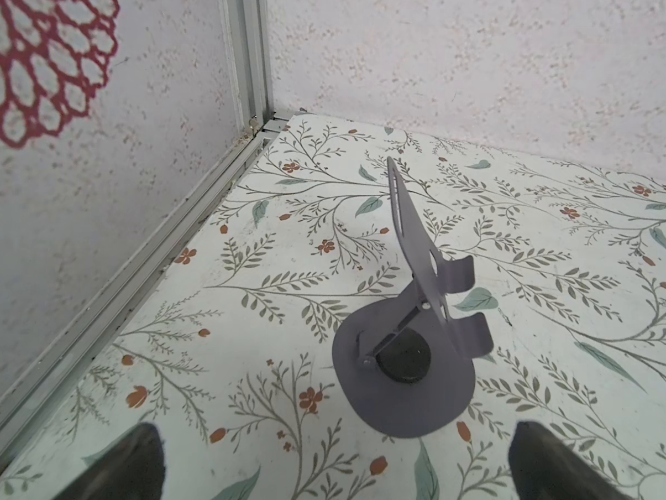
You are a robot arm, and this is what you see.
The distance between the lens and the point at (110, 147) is 30.1 cm.
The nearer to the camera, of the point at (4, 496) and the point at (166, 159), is the point at (4, 496).
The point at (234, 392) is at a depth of 21.7 cm.
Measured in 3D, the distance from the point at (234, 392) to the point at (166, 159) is 24.3 cm.
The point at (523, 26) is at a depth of 34.8 cm.
